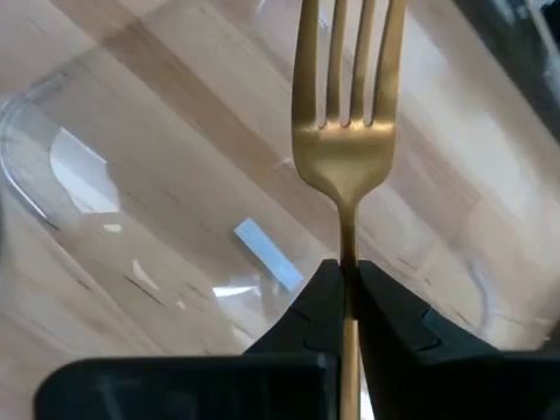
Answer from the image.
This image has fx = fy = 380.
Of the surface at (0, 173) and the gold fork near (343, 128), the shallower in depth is the gold fork near (343, 128).
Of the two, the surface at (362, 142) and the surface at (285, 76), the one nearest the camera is the surface at (362, 142).
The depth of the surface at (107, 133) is 159 mm.
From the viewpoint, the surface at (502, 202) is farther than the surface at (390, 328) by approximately 140 mm.
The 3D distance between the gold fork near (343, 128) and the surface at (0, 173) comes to 133 mm.
